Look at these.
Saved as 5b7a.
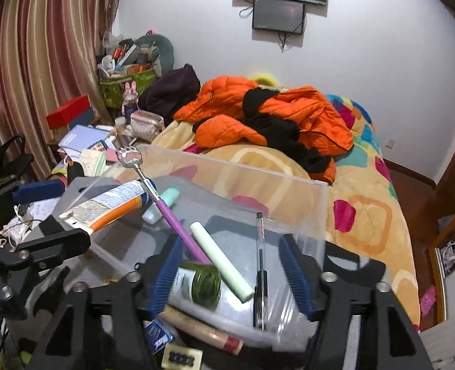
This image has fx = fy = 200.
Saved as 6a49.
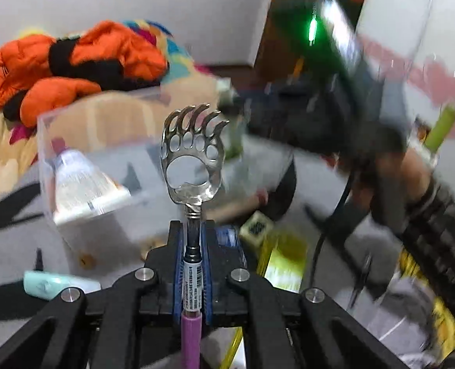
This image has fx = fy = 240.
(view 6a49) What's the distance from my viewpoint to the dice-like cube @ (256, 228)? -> 24.9 cm
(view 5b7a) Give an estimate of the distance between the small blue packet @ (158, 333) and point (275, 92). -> 75.5 cm
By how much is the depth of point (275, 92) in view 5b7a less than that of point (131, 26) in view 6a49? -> 13.6 cm
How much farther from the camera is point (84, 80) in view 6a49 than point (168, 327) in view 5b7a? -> 29.9 cm
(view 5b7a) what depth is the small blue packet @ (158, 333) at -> 13.6 cm
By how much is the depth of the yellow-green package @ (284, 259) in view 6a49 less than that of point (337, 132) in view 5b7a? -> 43.8 cm
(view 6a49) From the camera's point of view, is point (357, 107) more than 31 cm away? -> no
